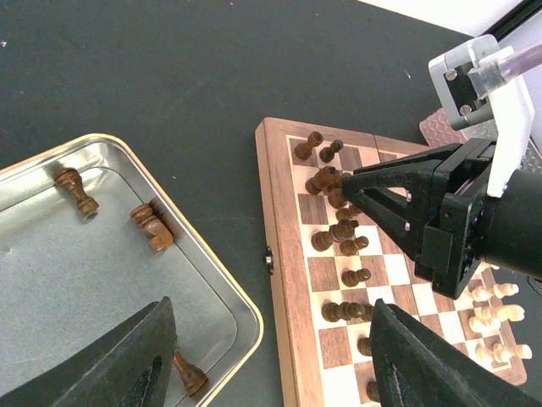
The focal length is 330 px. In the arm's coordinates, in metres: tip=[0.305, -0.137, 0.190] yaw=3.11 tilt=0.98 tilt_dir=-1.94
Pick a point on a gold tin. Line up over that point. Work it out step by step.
Gold tin: pixel (212, 263)
Spot straight below the gripper: (165, 346)
Gap right in the image: about 0.016 m
Gap up in the image: about 0.053 m
Image right, in the arm's axes = (cos(yaw), sin(yaw)) = (cos(3.11), sin(3.11)) = (-1.000, 0.032)
Image up, in the arm's axes = (-sin(yaw), cos(yaw)) = (-0.032, -1.000)
Move = gap right * image right + gap up * image up = 0.016 * (-1.000, 0.032) + 0.053 * (-0.032, -1.000) = (-0.018, -0.052) m
New position = tip + move = (0.305, -0.137) + (-0.018, -0.052) = (0.287, -0.189) m
Length of the move = sqrt((-0.018)^2 + (-0.052)^2) = 0.055 m
Lined up before the move (within 0.02 m)? 0.055 >= 0.02, so no
